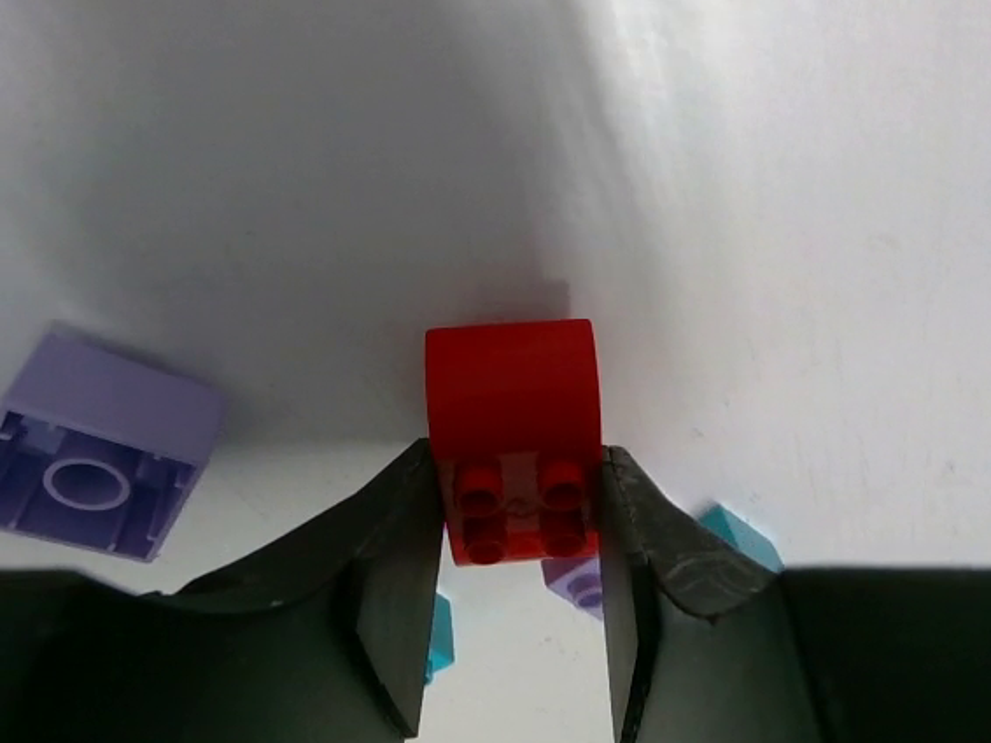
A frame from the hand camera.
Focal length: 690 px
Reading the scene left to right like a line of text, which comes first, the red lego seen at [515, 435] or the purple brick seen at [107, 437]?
the purple brick
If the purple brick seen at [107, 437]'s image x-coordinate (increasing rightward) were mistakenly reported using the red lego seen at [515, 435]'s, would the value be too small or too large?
too large
